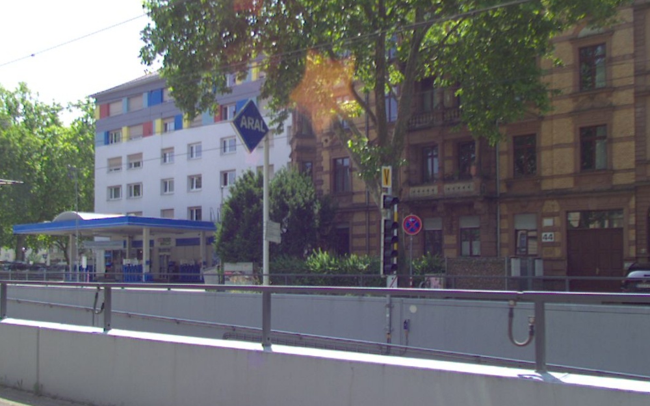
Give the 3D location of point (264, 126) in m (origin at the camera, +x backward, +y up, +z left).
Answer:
(-26.13, 2.97, 2.46)

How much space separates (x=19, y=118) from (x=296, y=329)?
73.4 m

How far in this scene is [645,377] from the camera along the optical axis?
10.5 meters

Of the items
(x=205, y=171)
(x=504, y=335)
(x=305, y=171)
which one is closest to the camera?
(x=504, y=335)

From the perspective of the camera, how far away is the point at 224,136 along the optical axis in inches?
2187

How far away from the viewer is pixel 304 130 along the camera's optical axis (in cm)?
4108

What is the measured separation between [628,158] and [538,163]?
7.93 m

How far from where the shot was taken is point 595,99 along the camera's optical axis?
1203 inches

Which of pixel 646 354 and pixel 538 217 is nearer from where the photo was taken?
pixel 646 354

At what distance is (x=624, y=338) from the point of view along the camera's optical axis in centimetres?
1071

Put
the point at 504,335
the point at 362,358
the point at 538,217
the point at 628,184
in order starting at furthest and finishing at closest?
1. the point at 538,217
2. the point at 628,184
3. the point at 362,358
4. the point at 504,335

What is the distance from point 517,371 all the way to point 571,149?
70.2ft

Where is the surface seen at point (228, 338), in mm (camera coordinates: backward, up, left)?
(-15370, -3179, 2345)

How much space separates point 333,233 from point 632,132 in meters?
14.1

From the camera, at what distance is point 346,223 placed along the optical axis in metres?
37.4

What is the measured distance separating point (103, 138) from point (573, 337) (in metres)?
61.3

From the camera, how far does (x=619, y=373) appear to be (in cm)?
1066

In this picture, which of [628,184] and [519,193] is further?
[519,193]

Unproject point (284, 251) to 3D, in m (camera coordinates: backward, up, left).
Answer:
(-32.76, -2.40, 2.10)

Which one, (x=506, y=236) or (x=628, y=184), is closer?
(x=628, y=184)

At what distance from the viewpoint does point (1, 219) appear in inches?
2608

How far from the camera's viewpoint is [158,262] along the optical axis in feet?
195

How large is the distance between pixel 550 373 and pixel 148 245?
140 feet
